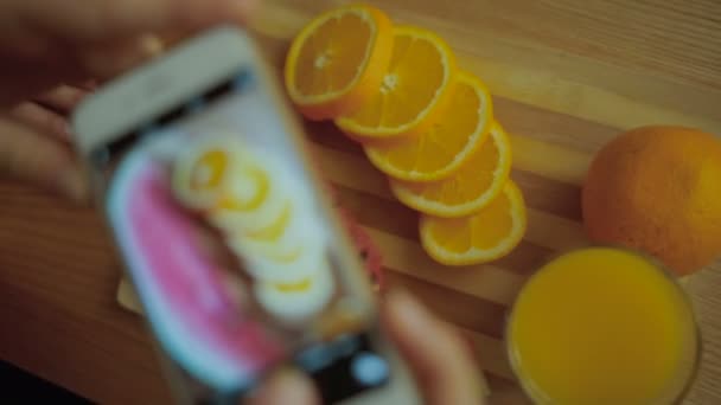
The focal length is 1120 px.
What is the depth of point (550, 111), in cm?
62.8
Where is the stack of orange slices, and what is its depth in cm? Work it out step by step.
Location: (413, 126)
Endpoints: (320, 14), (515, 246)
Size in pixels = sqrt((515 - 320)**2 + (246 - 14)**2) = 303 px
True size ~ 16.7 cm
Distance from the camera = focal length * true size / size in pixels = 1120 * 16.7 / 303 = 61.7 cm
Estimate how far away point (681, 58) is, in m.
0.620
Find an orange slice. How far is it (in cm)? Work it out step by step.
Location: (440, 137)
Endpoints: (388, 174), (490, 100)
Size in pixels = sqrt((490 - 388)**2 + (174 - 100)**2) = 126 px
True size ~ 7.0 cm
Distance from the camera = focal length * true size / size in pixels = 1120 * 7.0 / 126 = 62.2 cm
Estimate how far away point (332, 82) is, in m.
0.623
